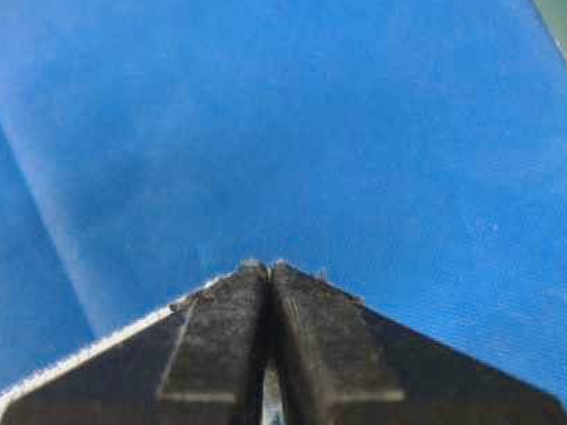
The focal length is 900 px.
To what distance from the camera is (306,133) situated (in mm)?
292

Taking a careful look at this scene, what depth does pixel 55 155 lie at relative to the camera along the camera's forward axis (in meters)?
0.28

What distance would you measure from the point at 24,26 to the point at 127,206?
0.07m

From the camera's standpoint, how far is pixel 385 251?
0.926 feet

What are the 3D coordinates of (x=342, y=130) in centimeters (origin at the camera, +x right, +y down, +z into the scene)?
(1.9, -2.7, 29.4)

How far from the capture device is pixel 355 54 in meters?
0.30

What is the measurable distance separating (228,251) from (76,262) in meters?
0.05

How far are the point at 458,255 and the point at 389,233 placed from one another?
0.074ft

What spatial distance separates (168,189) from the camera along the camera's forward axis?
282 millimetres

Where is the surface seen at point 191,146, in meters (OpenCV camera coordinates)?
(-0.030, -0.021, 0.287)

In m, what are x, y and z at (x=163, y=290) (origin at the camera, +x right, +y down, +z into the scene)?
(-0.037, 0.024, 0.272)

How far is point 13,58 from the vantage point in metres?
0.29

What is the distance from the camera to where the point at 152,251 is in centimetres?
27.6

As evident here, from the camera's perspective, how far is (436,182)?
0.29 meters

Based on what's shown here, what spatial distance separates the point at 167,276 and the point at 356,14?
110 millimetres

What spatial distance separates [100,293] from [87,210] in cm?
2.7

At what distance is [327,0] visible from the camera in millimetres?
308

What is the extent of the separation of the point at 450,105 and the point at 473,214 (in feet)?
0.12
